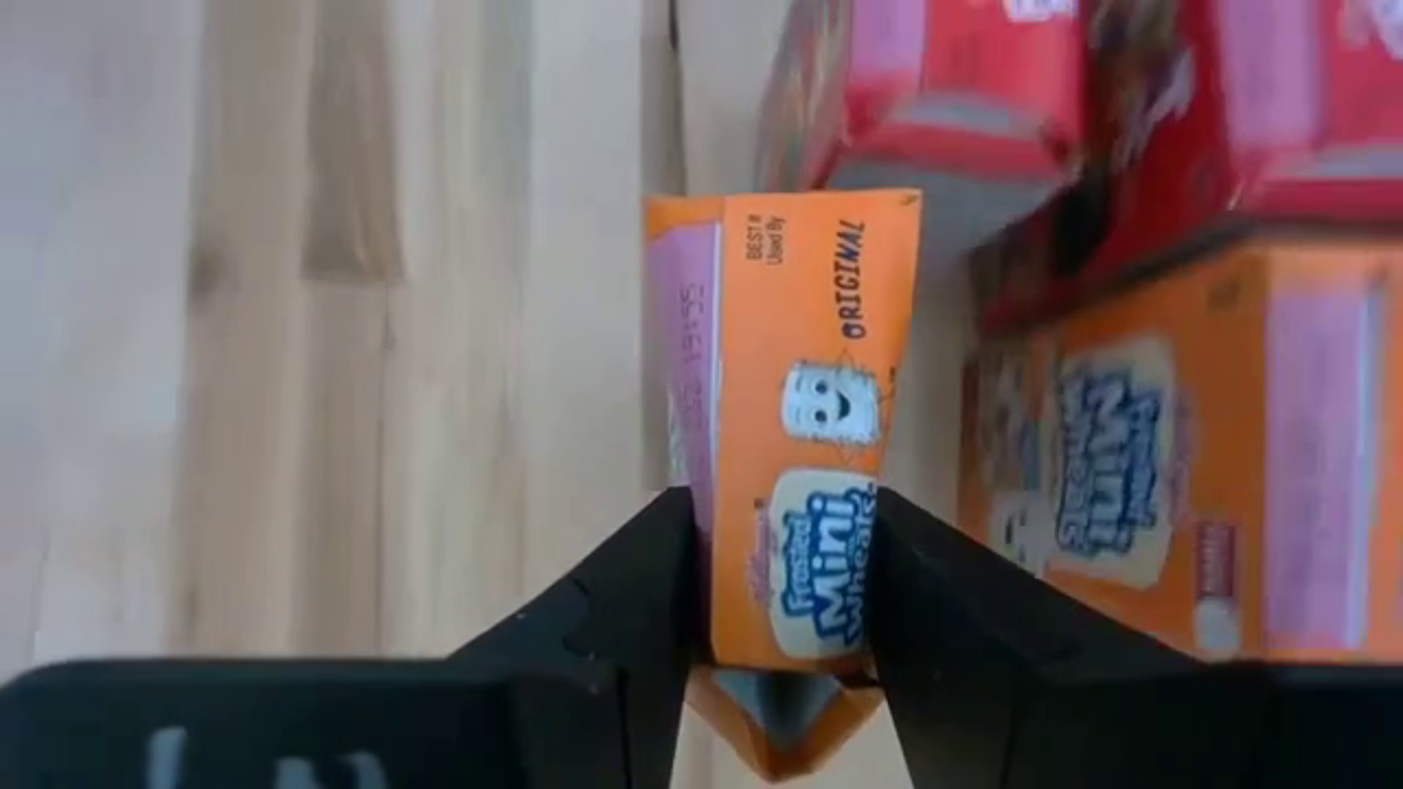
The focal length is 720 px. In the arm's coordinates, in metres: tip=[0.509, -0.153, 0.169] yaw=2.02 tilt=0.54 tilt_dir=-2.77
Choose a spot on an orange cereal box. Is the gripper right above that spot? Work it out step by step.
Orange cereal box: pixel (788, 439)
Spot straight below the gripper: (773, 519)
Offset right in the image: about -0.002 m
Offset up in the image: about 0.010 m
Image right, in the arm's axes = (cos(yaw), sin(yaw)) = (cos(2.02), sin(2.02)) = (-0.434, 0.901)
Image up, in the arm's axes = (-sin(yaw), cos(yaw)) = (-0.901, -0.434)
Move = offset right * image right + offset up * image up = -0.002 * (-0.434, 0.901) + 0.010 * (-0.901, -0.434) = (-0.008, -0.006) m
New position = tip + move = (0.509, -0.153) + (-0.008, -0.006) = (0.501, -0.159) m
Length of the move = sqrt((-0.008)^2 + (-0.006)^2) = 0.010 m
Lined up (within 0.02 m)? 0.010 < 0.02, so yes
